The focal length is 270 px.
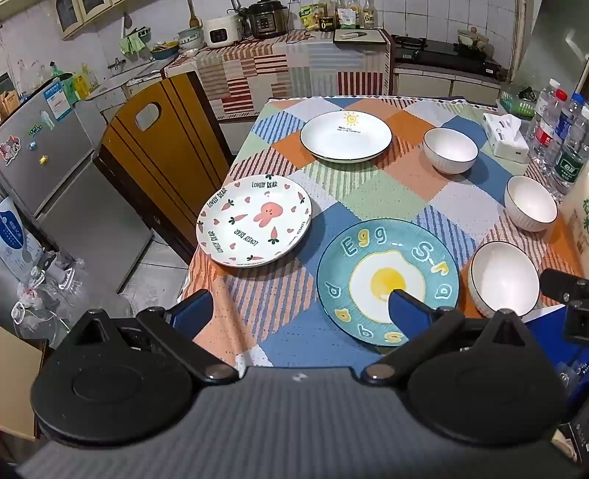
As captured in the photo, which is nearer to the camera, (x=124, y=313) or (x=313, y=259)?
(x=313, y=259)

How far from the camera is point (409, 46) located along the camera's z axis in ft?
4.038

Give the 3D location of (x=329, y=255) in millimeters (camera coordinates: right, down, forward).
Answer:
(45, 39, 388)

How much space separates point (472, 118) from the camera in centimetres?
61.7

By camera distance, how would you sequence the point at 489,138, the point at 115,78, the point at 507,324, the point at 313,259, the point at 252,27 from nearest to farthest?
the point at 507,324 < the point at 313,259 < the point at 489,138 < the point at 252,27 < the point at 115,78

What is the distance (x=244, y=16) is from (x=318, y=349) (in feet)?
5.955

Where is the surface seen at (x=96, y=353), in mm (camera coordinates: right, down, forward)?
(-56, 35, 55)

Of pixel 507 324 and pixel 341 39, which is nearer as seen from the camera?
pixel 507 324

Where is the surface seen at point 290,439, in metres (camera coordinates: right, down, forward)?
(-0.001, 0.039, 0.039)

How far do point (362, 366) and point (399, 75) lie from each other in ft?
4.786

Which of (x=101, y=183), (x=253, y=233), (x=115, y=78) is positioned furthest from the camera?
(x=115, y=78)

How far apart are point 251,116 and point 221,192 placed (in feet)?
4.189

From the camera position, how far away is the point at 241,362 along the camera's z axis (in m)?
0.309

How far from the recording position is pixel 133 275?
4.493ft

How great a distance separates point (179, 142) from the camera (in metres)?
0.665

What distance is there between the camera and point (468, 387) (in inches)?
1.78

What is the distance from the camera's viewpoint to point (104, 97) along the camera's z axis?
1519 mm

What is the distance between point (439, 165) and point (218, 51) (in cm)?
148.3

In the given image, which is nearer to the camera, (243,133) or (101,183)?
(101,183)

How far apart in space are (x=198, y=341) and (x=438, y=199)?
1.539 ft

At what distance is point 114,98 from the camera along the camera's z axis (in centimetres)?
153.6

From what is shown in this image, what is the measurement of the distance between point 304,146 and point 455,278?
38.0cm

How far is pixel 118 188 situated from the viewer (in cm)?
48.6
